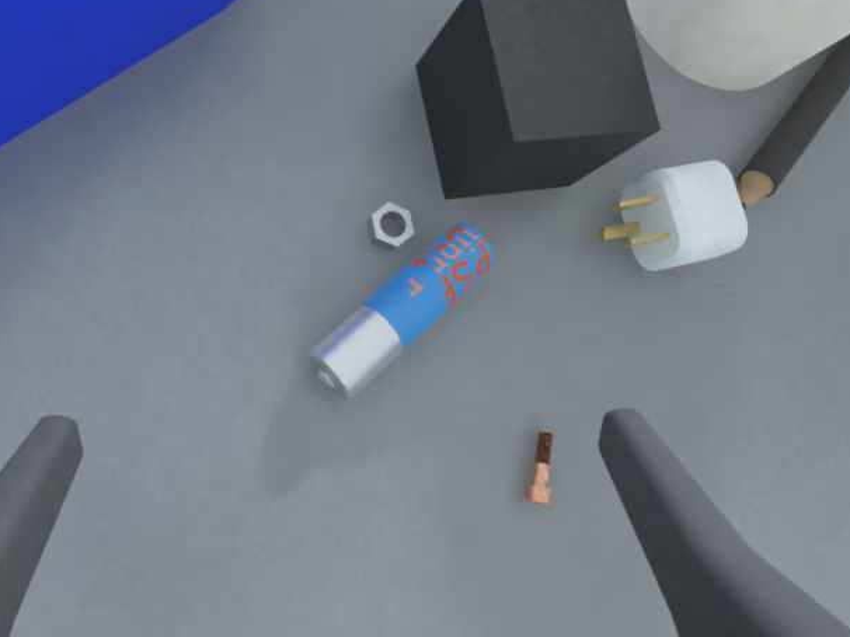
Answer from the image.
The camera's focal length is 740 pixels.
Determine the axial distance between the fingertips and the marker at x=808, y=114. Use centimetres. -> Looks like 16.9 centimetres.
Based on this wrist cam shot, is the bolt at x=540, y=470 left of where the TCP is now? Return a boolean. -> false
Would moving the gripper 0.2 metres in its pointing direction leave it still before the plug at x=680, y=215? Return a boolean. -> false
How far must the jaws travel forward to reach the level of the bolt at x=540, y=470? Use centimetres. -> About 6.7 centimetres.
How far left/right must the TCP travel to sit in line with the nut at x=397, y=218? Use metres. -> My estimate is 0.019 metres to the right.
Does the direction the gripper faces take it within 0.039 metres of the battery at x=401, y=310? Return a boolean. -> true
